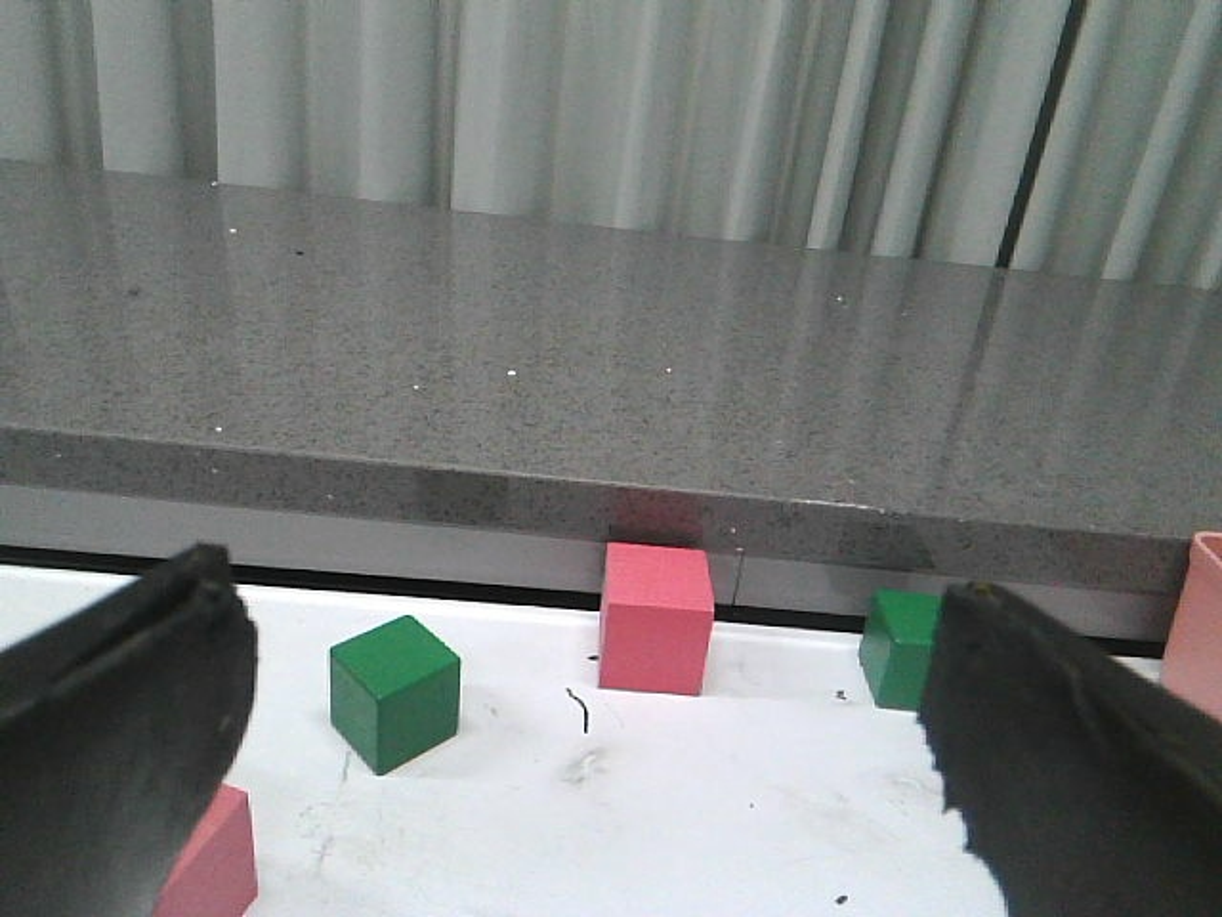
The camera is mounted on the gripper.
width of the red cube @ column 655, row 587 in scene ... 0.059 metres
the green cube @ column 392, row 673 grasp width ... 0.075 metres
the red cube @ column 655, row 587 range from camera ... 0.522 metres
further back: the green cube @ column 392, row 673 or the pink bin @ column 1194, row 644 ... the pink bin
